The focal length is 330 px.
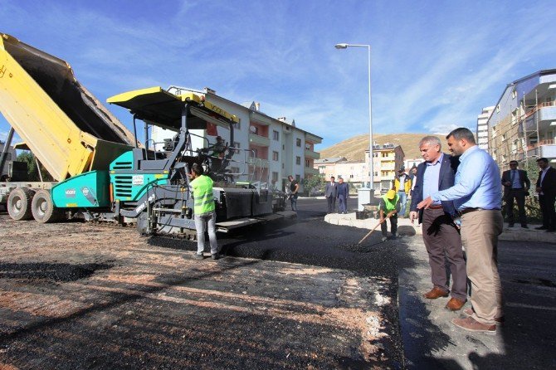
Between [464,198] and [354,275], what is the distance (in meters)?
1.81

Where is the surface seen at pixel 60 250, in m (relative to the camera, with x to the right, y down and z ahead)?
(-3.48, 1.06, 5.38)

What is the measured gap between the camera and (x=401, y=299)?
345 cm

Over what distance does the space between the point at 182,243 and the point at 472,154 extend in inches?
189

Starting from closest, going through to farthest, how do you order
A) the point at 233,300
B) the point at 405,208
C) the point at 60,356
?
1. the point at 60,356
2. the point at 233,300
3. the point at 405,208

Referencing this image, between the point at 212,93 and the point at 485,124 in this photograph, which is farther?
the point at 485,124

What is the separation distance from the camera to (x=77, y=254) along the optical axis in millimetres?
5160

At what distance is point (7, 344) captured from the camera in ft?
7.75

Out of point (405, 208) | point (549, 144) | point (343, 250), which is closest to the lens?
point (343, 250)

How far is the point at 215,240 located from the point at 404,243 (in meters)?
3.76

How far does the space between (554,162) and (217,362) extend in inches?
1205

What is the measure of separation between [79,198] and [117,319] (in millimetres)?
5693

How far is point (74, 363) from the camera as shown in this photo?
214 cm

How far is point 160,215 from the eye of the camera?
19.7ft

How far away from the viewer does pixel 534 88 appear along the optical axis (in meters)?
25.1

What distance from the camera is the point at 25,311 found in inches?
116

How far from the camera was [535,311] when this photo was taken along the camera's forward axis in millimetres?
3146

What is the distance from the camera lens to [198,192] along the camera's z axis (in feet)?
16.6

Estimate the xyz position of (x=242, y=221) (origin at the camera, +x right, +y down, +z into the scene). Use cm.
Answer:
(-66, 67, 623)

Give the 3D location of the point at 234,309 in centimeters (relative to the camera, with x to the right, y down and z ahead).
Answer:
(-40, 114, 309)

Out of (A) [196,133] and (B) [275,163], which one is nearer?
(A) [196,133]

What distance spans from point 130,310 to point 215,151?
13.9 ft

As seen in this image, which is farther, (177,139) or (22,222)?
(22,222)
